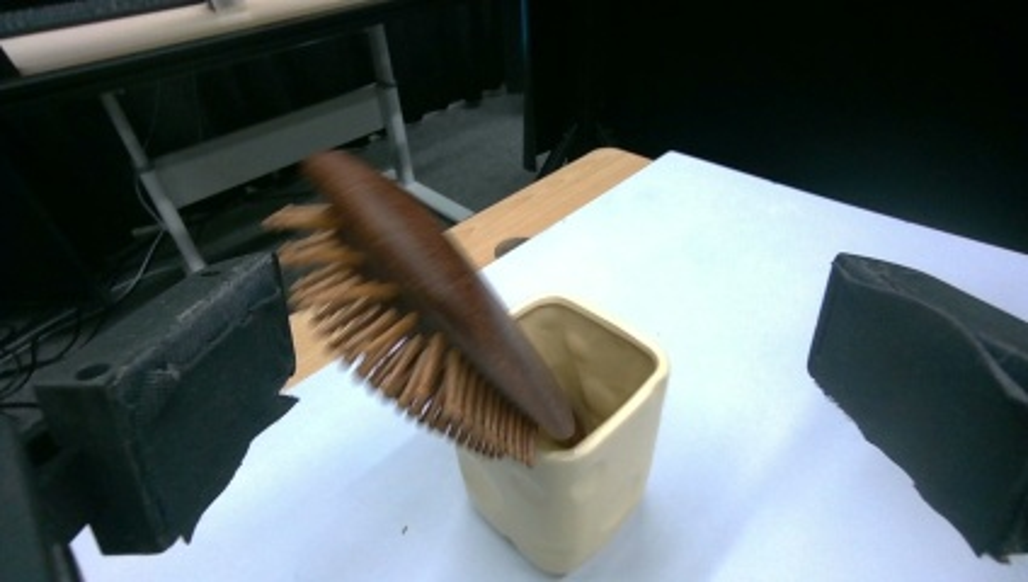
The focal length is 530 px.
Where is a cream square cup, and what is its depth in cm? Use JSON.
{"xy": [554, 503], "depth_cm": 21.6}
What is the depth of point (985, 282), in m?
0.408
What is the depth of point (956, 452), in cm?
6.3
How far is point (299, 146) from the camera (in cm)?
159.1
